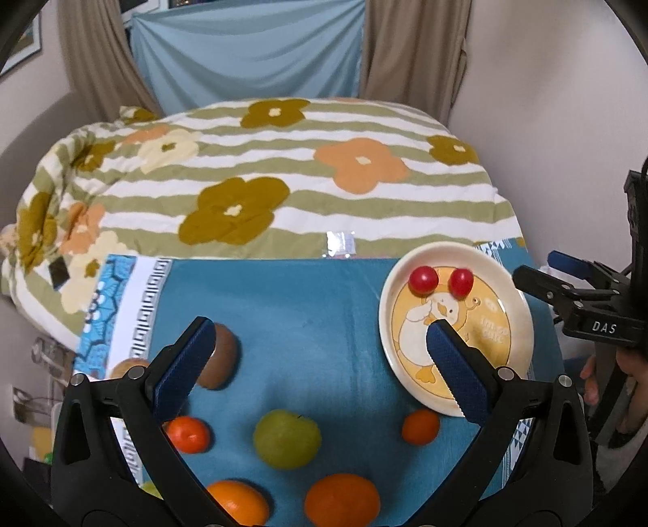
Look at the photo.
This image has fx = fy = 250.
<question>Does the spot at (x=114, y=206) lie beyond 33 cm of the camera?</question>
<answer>Yes</answer>
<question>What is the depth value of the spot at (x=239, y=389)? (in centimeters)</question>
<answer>20.4 cm</answer>
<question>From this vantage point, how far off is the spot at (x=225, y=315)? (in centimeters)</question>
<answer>25.2 cm</answer>
